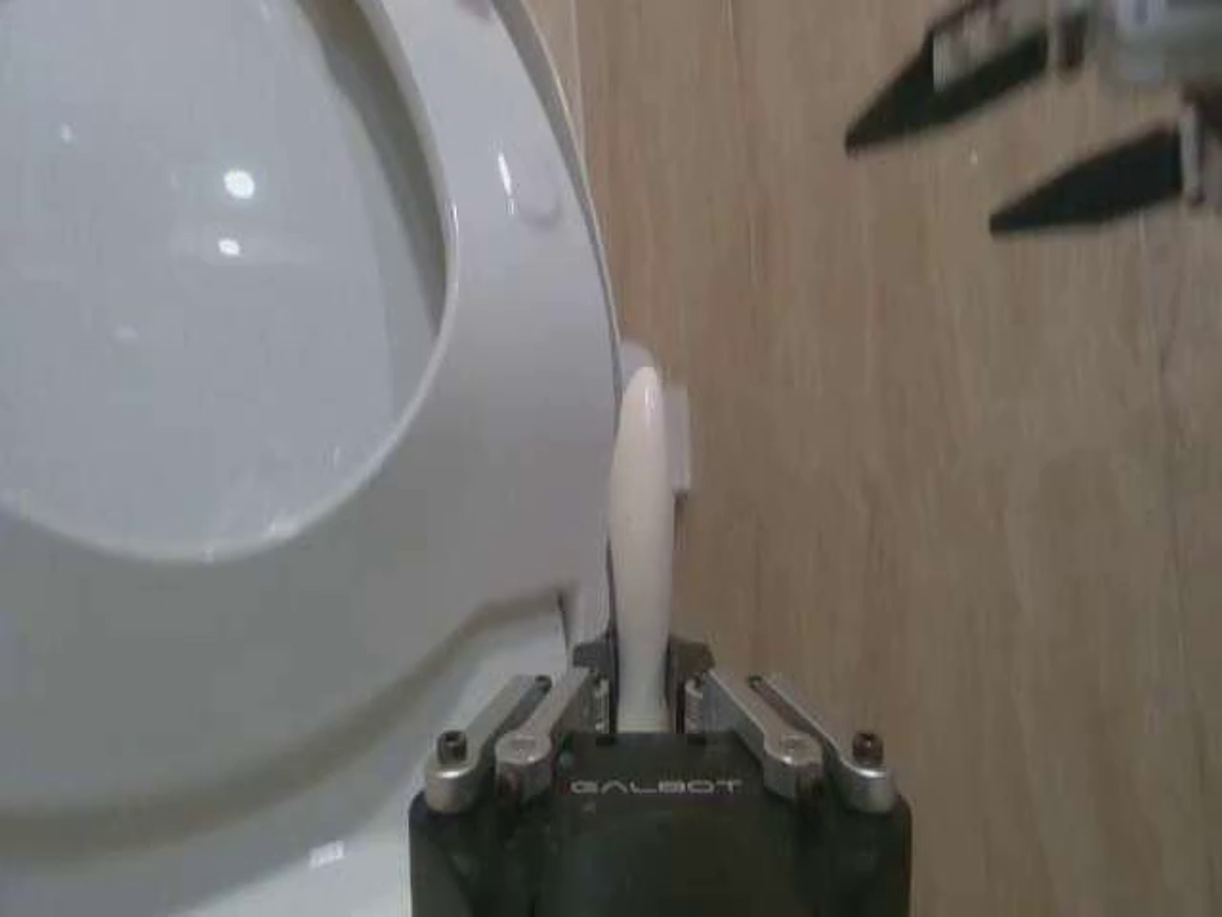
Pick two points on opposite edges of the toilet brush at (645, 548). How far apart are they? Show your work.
Physical size: about 1.8 cm
Opposite edges: (610, 548), (673, 548)
Size in the image = 673 - 610 = 63 px
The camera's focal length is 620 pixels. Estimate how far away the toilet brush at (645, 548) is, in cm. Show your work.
Depth = focal length * physical size / size in the image = 620 * 1.8 / 63 = 17.7 cm
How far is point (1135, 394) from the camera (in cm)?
38.5
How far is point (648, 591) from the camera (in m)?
0.178
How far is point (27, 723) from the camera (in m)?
0.190
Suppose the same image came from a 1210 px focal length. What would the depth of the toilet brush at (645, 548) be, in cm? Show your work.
Depth = focal length * physical size / size in the image = 1210 * 1.8 / 63 = 34.6 cm
